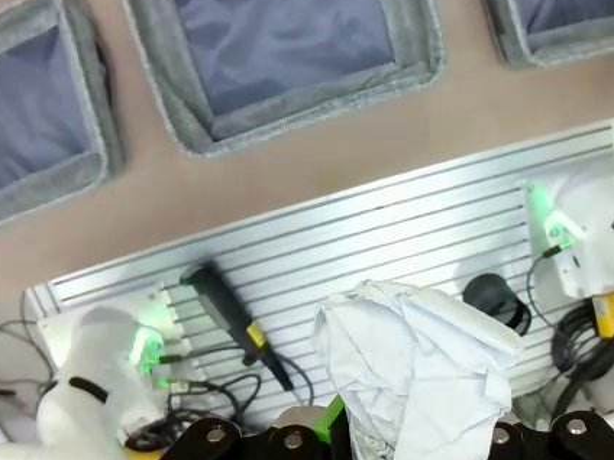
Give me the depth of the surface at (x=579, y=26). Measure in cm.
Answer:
54.0 cm
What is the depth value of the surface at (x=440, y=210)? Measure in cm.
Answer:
77.8 cm
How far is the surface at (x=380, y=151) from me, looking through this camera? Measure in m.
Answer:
0.598 m
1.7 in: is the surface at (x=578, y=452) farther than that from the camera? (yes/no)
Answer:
Yes
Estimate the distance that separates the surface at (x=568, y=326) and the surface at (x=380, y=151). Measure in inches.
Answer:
20.7 in
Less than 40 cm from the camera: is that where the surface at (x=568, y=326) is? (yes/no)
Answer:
No
